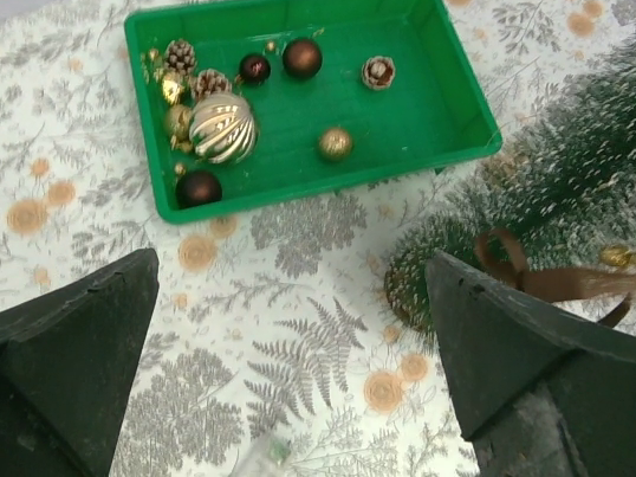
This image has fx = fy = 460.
Q: If a crop mistakenly cut the part of the green tray near 423,104 out of the photo, which half was kept, left or right?
A. left B. right
A: A
Q: Imagine wiping the image blank with a sideways stroke beginning at the left border. Does the green tray near 423,104 vanish ahead of the centre point?
A. no B. yes
A: A
